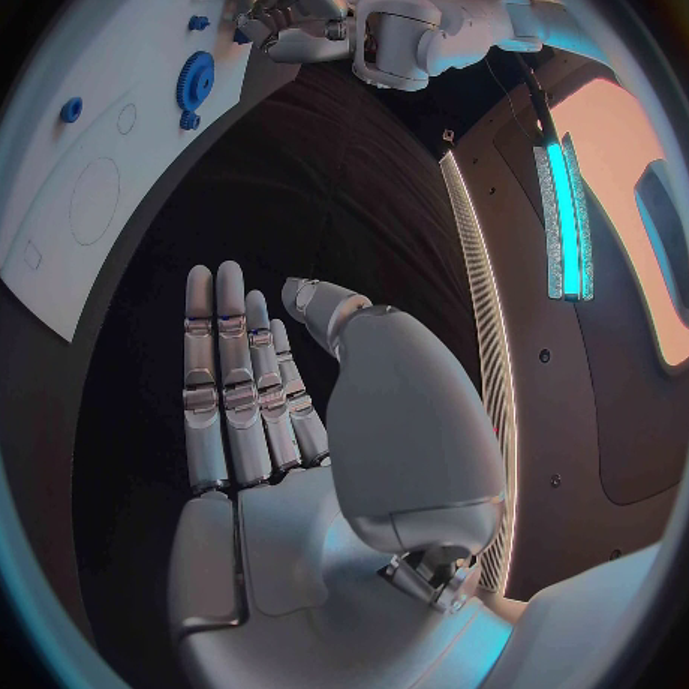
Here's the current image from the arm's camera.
how far is it the spot at (474, 208) to the spot at (511, 315)
Report lengths in meters.
0.96m

How much is the distance from the spot at (481, 241) to the spot at (481, 178), in meters?
0.65m

In this picture, how far from the camera is the spot at (475, 189), in meters?
1.52m

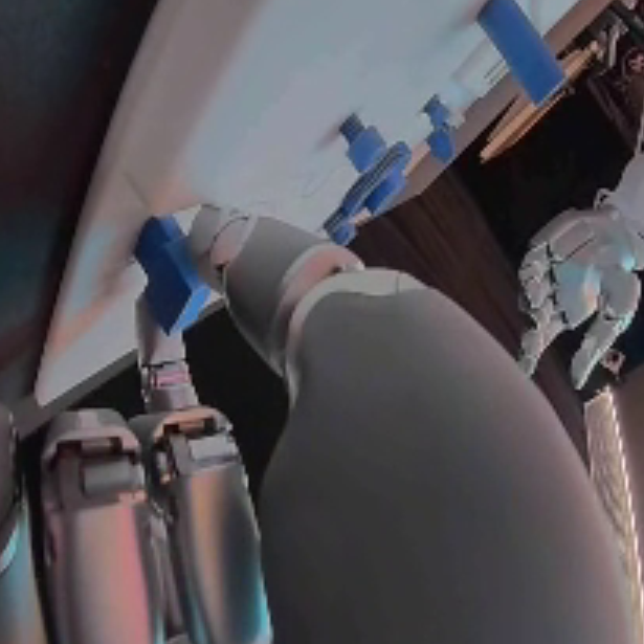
how far is it the spot at (328, 67) to the spot at (54, 199)
Report lengths in meters.
0.08m

How much is the distance from the spot at (92, 155) to the spot at (262, 117), in meters?
0.04m

In this picture, how far from the camera is the spot at (604, 124), in meters?
2.08m

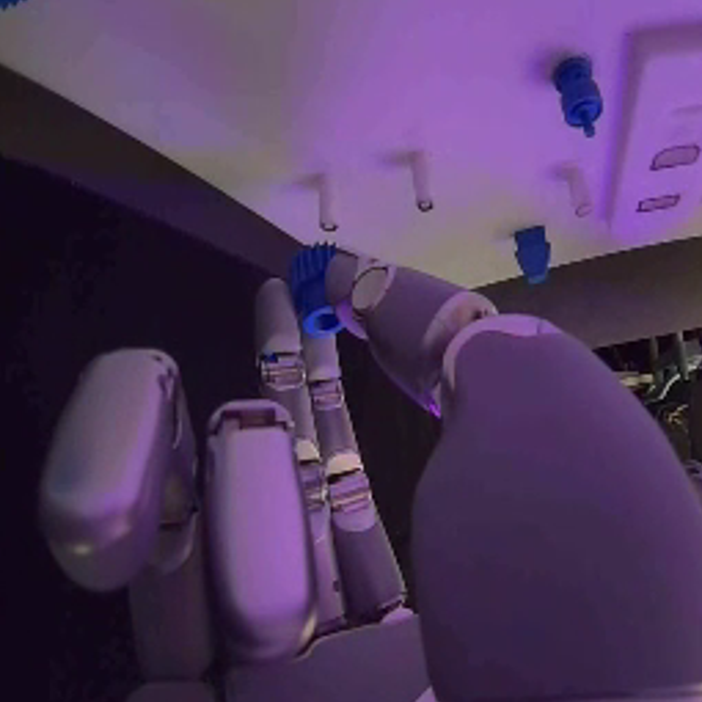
how far is it the spot at (667, 375) to the spot at (469, 152)
Report lengths in meters.
1.48m

How much is the distance from the spot at (562, 78) to the spot at (287, 194), in meters?
0.12m

In this picture, how far from the camera is the spot at (345, 119), in meters?
0.13m

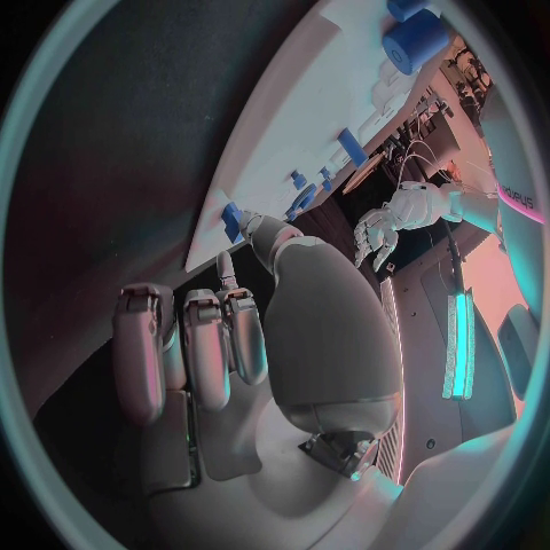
how far is it the spot at (276, 135) to the spot at (389, 279)
Report lengths in meters.
3.13m

How much is the distance from the spot at (343, 240) to the spot at (347, 214), in meters?
0.89m

In this picture, how far from the camera is the spot at (175, 240), in meters?
0.13m

